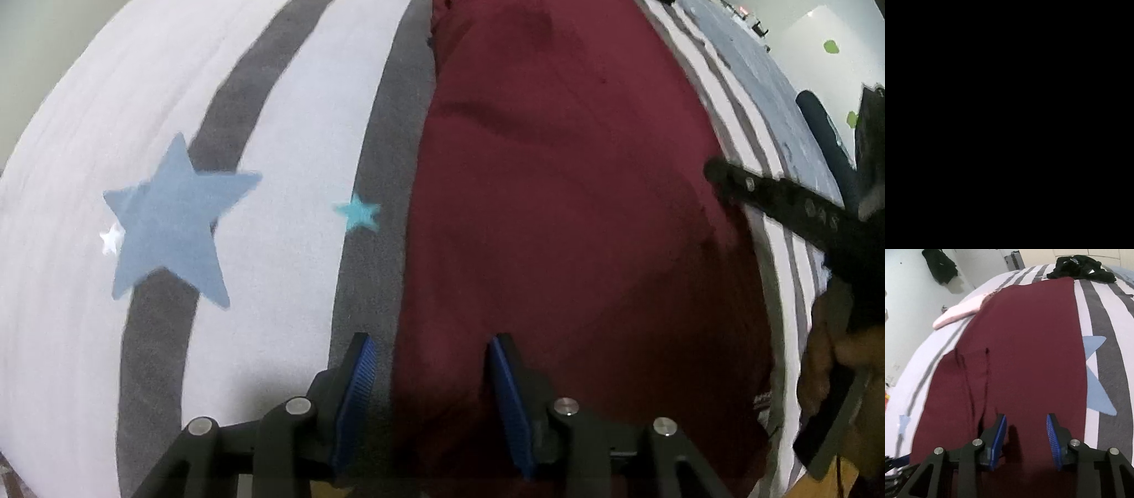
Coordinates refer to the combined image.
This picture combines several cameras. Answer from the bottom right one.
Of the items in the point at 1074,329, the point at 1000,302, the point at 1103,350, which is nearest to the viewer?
the point at 1103,350

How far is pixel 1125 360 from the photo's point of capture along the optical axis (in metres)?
0.127

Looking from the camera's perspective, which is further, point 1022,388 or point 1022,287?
point 1022,287

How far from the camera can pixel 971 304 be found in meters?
0.456

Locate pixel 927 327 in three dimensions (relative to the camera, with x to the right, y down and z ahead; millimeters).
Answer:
(-1264, -694, 1646)

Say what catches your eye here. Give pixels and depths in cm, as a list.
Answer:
- maroon garment (1031, 354): 19.2 cm

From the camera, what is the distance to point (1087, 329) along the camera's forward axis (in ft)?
0.614

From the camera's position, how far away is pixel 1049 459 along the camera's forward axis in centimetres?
10.5

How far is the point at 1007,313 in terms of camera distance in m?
0.308

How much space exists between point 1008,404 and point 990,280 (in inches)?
44.75

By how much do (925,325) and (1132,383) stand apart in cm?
220.5

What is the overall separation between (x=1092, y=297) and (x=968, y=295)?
832 mm

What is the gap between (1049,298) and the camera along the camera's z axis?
296 millimetres

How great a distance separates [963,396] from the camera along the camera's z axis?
187mm

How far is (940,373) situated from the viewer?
229 mm

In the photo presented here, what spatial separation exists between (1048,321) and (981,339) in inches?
5.53

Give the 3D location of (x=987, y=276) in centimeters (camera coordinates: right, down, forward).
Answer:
(-46.2, -180.4, 196.1)

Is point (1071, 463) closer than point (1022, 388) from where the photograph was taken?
Yes
